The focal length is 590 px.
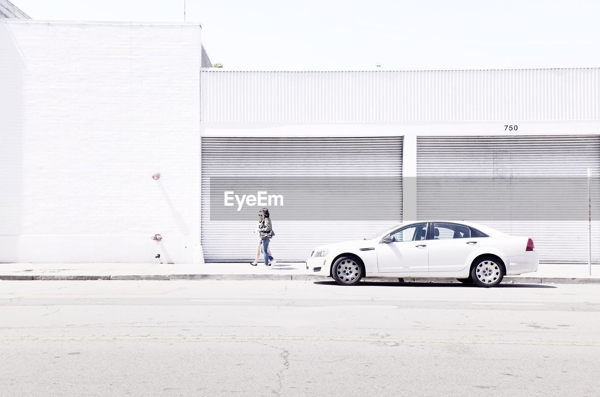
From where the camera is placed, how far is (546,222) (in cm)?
1812

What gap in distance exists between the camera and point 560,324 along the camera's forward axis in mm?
8281

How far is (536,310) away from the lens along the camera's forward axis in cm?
951

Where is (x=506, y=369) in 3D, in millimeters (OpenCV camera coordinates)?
(2061, 1707, 5836)

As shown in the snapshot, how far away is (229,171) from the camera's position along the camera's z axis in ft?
60.7

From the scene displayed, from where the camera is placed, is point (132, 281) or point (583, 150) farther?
point (583, 150)

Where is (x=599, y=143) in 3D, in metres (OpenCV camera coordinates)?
(9.23, -1.70, 18.03)

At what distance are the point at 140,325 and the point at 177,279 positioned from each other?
7004 millimetres

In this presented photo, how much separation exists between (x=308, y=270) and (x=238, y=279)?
183 centimetres

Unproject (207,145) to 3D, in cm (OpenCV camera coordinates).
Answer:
(-290, -166, 1847)

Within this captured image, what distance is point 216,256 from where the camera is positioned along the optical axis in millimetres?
18438

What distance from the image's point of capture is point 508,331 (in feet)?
25.3

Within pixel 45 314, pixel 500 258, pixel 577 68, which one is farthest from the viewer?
pixel 577 68

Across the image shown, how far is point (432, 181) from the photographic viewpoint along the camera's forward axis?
18312 millimetres

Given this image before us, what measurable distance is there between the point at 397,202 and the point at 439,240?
5.41 metres

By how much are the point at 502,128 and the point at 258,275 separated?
8994mm

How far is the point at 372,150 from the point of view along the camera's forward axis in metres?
18.5

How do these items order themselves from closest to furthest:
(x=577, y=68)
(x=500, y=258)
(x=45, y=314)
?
1. (x=45, y=314)
2. (x=500, y=258)
3. (x=577, y=68)

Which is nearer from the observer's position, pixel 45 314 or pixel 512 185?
pixel 45 314

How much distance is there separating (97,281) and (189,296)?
4.37 m

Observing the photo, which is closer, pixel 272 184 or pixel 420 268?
pixel 420 268

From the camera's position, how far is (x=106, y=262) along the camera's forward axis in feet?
58.7

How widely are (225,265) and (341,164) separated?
476cm
